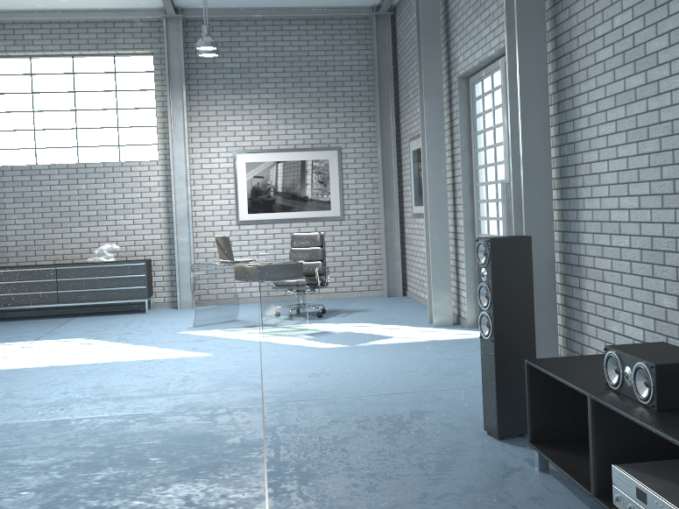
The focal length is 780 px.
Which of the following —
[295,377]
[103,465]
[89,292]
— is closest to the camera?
[103,465]

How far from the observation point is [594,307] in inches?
188

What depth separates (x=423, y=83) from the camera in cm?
775

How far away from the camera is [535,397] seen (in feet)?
11.8

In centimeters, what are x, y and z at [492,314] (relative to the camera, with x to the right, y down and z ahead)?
(78, 31, 397)

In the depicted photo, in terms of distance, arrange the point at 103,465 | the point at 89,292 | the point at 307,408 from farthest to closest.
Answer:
the point at 89,292
the point at 307,408
the point at 103,465

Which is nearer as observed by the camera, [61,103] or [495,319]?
[495,319]

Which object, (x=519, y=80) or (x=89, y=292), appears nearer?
(x=519, y=80)

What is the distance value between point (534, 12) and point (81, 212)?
7332 mm

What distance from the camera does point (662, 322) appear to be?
156 inches

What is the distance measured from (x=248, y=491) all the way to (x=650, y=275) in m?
2.32

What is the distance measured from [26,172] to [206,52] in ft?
10.5

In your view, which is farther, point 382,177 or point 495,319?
point 382,177

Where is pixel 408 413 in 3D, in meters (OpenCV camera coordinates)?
(0.41, 0.94, 4.65)

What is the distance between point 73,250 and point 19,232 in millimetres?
729

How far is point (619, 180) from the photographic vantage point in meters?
4.33

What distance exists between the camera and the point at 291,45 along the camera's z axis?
10.7 m

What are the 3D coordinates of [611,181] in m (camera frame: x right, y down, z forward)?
(1.57, -0.42, 4.44)

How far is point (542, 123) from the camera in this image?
198 inches

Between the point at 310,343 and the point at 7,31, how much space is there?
6359 millimetres

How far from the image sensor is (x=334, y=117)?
1079cm

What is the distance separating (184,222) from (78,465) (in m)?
6.68

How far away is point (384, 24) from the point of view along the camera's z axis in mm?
10580
